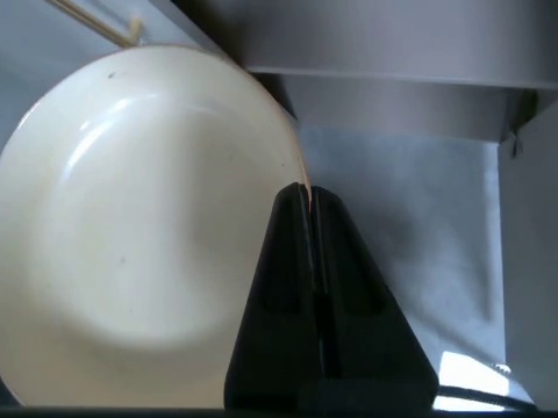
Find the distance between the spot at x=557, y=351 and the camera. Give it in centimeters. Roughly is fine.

Depth: 46 centimeters.

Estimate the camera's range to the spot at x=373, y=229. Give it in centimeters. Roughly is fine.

Looks like 89 centimeters.

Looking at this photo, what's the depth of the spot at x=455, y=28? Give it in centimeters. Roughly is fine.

Around 46 centimeters.

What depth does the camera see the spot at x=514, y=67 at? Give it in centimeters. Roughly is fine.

The depth is 44 centimeters.

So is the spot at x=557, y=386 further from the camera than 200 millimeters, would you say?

yes

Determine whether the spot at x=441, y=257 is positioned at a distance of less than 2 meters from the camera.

yes

